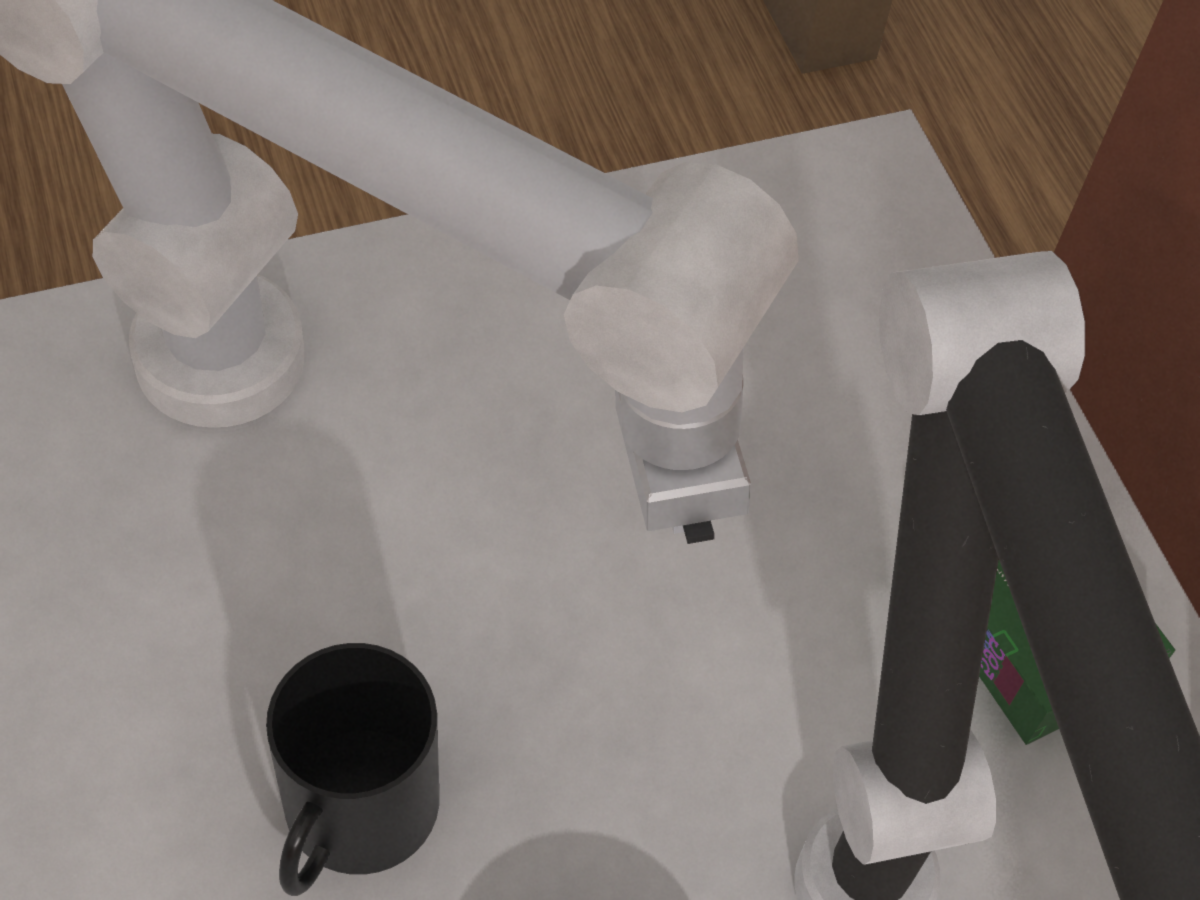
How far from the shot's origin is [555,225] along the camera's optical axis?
870mm

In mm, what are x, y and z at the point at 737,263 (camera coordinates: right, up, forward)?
(66, 90, 860)

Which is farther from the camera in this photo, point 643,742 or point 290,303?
point 290,303

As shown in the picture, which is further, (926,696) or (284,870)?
(284,870)

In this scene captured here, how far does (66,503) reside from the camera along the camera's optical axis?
1130 millimetres

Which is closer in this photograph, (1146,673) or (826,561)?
(1146,673)

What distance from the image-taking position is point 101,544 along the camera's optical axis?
1116 millimetres

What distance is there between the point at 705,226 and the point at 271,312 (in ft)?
1.363

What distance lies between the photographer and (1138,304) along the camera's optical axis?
4.963ft

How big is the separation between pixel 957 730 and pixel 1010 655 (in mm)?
222

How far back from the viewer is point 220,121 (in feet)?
7.790

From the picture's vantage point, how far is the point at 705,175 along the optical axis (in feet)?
2.890

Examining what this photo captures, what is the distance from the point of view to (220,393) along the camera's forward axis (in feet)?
3.745

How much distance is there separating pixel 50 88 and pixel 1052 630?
6.649 feet

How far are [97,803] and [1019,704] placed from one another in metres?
0.544

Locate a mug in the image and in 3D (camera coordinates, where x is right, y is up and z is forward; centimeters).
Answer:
(353, 747), at (-14.5, -17.5, 104.9)

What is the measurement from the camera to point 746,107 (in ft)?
8.039

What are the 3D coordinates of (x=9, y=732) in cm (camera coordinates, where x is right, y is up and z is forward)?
(-34.5, -16.5, 104.4)
